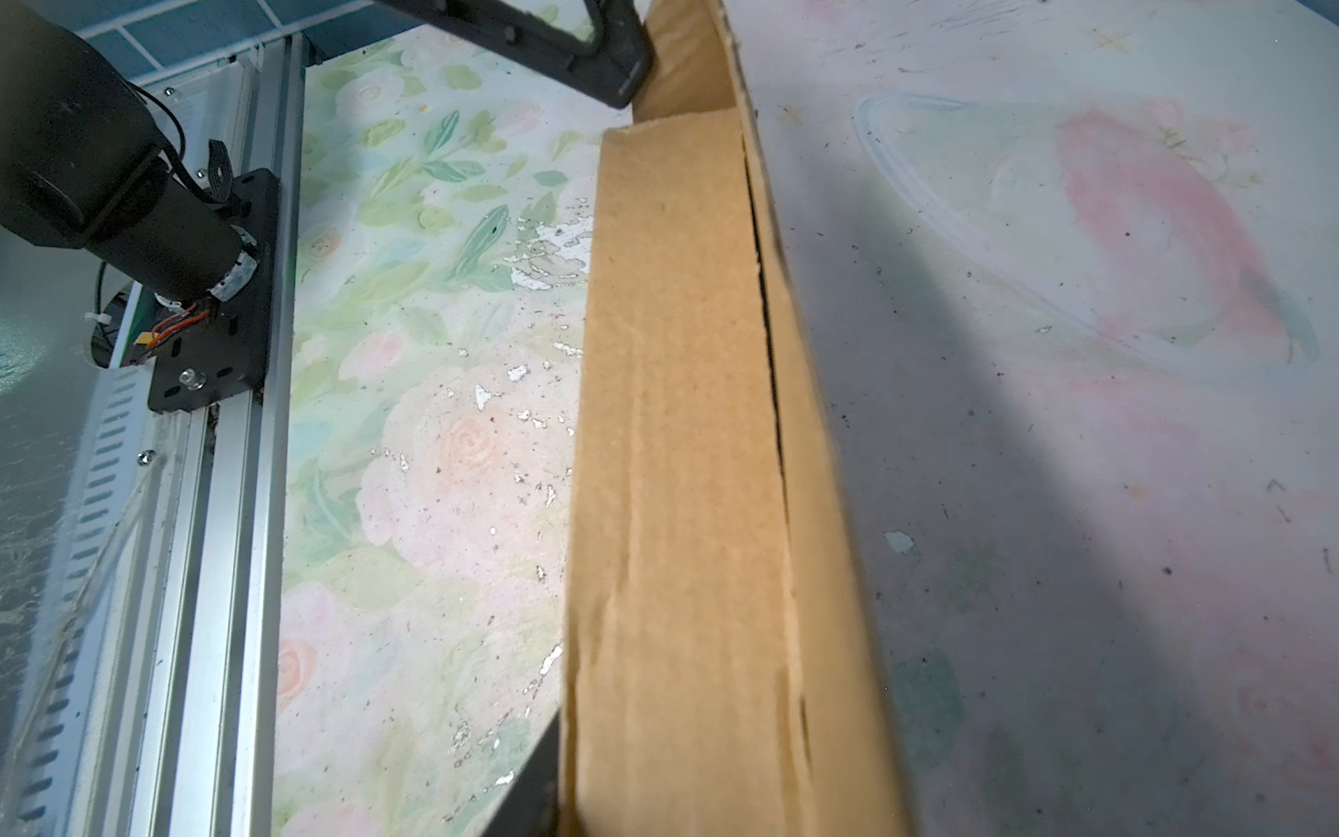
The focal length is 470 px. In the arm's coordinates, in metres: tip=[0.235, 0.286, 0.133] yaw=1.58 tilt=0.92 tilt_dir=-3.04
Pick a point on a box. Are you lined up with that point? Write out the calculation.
Box: at (722, 687)
Spot straight below the gripper: (677, 708)
Gap right in the picture ≈ 0.011 m
Gap up in the picture ≈ 0.004 m
Picture right, in the arm's axes = (cos(yaw), sin(yaw)) = (cos(1.58), sin(1.58)) = (-0.009, 1.000)
Picture up, in the arm's axes = (-sin(yaw), cos(yaw)) = (-1.000, -0.009)
Move = gap right · picture right + gap up · picture up = 0.011 · (-0.009, 1.000) + 0.004 · (-1.000, -0.009) = (-0.004, 0.011) m
New position = tip + move = (0.235, 0.286) + (-0.004, 0.011) = (0.231, 0.297) m
Length of the move = √((-0.004)² + 0.011²) = 0.012 m
Lined up (within 0.02 m)? 0.012 < 0.02, so yes
